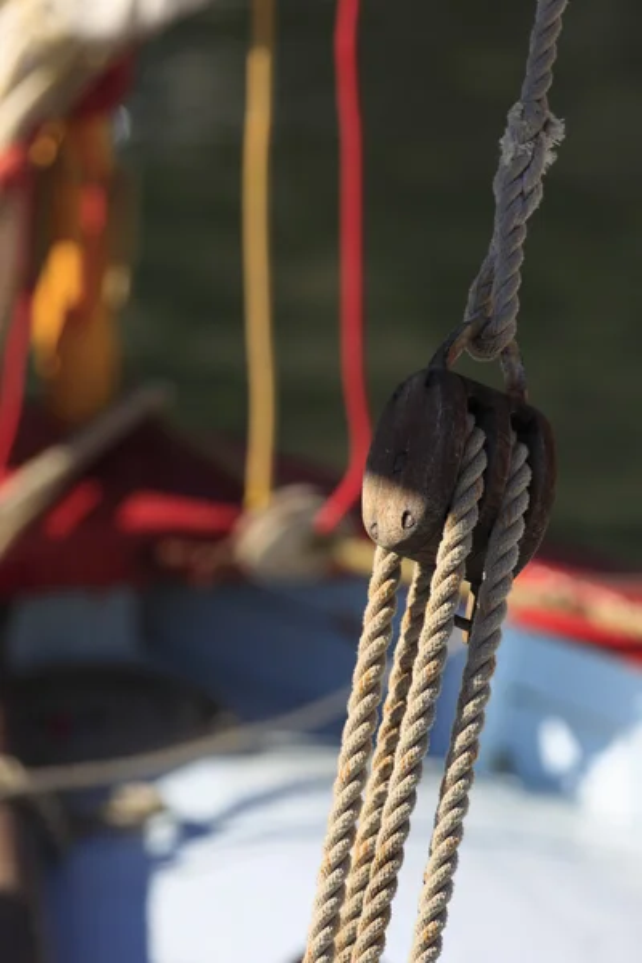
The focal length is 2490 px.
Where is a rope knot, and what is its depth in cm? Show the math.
Location: (511, 223)
Edge pixels: (482, 358), (543, 98)
Apparent size = √((543 - 482)² + (358 - 98)²) = 267 px
Actual size ≈ 15.0 cm
Distance = focal length · actual size / apparent size = 2490 · 15.0 / 267 = 139.9 cm
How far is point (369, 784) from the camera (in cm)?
145.3
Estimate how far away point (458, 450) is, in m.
1.390
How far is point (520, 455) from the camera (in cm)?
141.2
